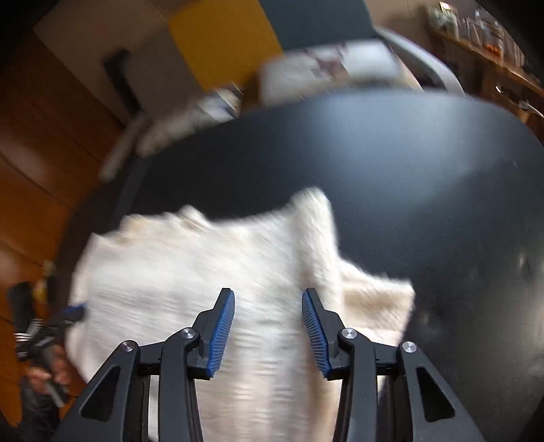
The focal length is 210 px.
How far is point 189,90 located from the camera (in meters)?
0.707

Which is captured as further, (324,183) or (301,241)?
(324,183)

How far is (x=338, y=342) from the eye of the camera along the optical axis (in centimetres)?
7.0

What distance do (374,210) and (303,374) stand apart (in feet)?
0.493

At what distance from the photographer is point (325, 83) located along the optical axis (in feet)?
1.427

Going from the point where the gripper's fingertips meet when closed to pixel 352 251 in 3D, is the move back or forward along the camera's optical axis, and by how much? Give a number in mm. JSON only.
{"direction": "forward", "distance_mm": 40}

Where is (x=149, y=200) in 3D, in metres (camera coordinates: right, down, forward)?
(-0.202, -0.062, 0.314)

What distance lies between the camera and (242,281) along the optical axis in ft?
0.477

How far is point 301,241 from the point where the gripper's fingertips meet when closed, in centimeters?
4.1

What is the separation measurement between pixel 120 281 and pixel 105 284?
40mm

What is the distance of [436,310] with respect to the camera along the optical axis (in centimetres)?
12.0

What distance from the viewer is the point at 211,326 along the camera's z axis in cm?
7.9

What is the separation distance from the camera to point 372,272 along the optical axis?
15.6cm

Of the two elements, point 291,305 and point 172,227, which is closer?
point 291,305

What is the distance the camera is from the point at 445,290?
12.3 cm

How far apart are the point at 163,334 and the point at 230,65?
0.876 metres

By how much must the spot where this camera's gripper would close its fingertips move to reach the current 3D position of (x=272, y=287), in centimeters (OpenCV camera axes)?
(0.2, -0.3, 0.8)

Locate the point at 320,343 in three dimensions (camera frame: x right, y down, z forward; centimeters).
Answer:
(2.1, 4.2, 7.3)

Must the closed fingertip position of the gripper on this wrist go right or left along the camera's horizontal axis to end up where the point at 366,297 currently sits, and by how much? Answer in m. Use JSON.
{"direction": "right", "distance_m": 0.061}

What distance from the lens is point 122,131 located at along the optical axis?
114.0 cm

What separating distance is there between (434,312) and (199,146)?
0.393m

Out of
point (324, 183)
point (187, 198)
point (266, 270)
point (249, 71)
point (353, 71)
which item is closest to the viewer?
point (266, 270)

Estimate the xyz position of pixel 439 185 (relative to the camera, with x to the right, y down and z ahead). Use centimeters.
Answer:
(17.3, -5.2, 15.6)

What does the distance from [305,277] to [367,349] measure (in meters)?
0.070

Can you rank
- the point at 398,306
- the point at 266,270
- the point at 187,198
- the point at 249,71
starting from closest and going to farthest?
the point at 398,306 → the point at 266,270 → the point at 187,198 → the point at 249,71

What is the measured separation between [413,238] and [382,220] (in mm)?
34

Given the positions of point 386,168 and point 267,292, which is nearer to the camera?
point 267,292
